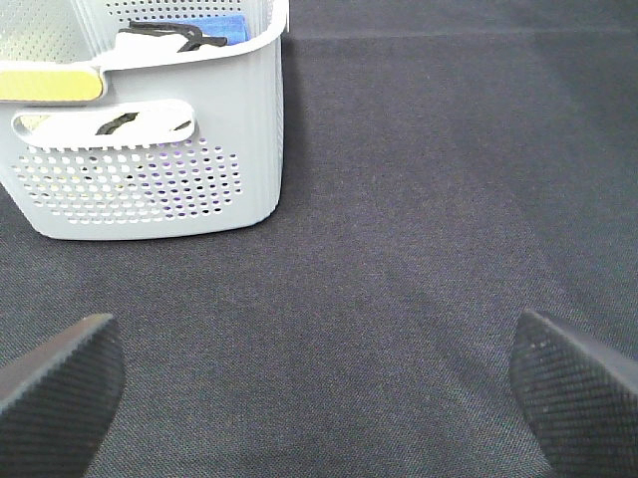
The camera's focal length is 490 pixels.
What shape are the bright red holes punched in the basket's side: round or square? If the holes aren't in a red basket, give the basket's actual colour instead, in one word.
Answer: Grey
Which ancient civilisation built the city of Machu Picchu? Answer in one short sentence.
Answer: The Inca built Machu Picchu.
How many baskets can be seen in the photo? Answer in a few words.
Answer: Just one basket.
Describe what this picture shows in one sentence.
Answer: A light plastic basket with small holes and a yellow patch on its rim holds a few items, including something blue and something black, on a dark fabric surface, with two gripper fingers at the lower edges.
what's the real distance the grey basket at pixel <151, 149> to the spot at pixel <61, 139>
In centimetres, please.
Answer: 6.0 centimetres
